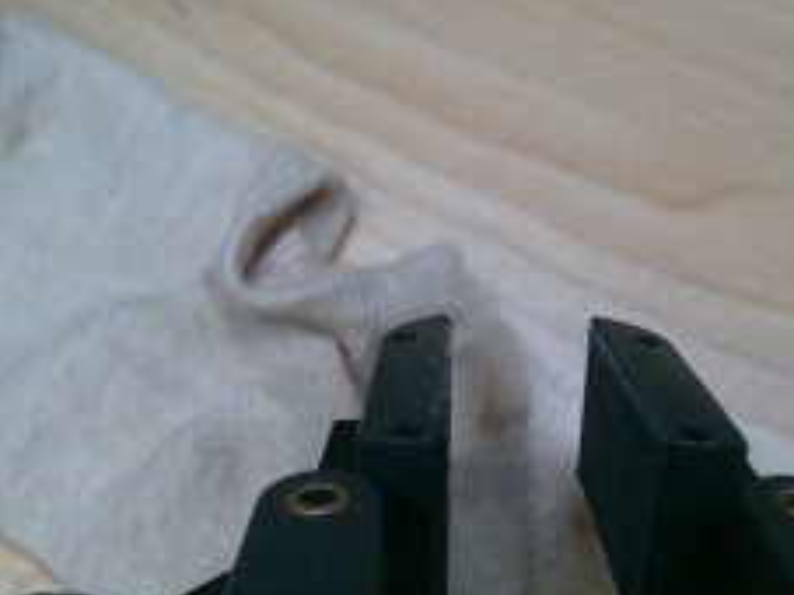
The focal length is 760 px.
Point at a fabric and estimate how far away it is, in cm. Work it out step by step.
Pixel: (54, 274)
Edges: (37, 557), (269, 145)
Apparent span = √((269 - 37)² + (557 - 145)²) = 473 px
Physical span ≈ 8.3 cm
Distance from the camera = focal length · physical span / apparent span = 760 · 8.3 / 473 = 13.3 cm
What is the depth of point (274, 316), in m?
0.114
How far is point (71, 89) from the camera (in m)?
0.161
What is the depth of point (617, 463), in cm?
8.4
